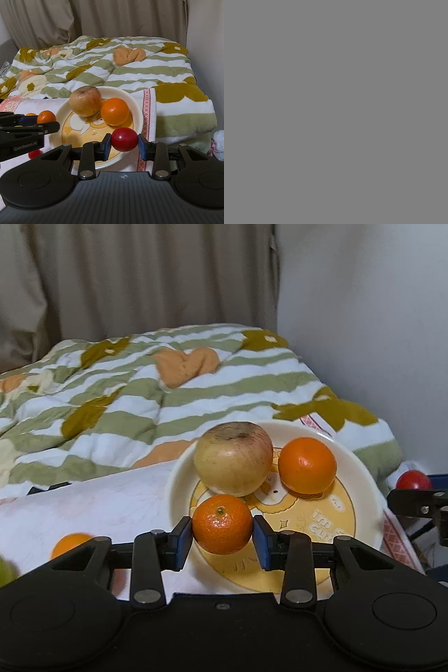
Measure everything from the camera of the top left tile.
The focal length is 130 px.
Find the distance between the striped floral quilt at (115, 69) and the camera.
It's about 752 mm away.
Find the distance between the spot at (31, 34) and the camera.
It's about 1148 mm away.
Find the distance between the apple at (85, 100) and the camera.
It's about 252 mm away.
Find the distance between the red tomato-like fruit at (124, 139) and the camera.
It's about 130 mm away.
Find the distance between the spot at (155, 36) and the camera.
It's about 1123 mm away.
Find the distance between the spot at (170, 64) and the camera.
It's about 657 mm away.
